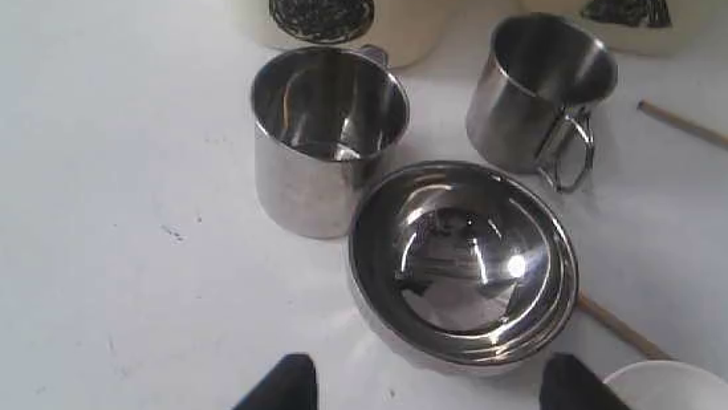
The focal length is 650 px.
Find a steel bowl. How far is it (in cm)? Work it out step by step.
Pixel: (463, 263)
Opposite edges: (349, 267), (577, 267)
Size in pixels = 577 − 349 = 228 px
True size ≈ 11.4 cm
Depth = focal length × true size ÷ size in pixels = 650 × 11.4 ÷ 228 = 32.5 cm
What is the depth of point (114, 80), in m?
0.411
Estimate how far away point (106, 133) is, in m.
0.388
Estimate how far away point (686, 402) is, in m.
0.337
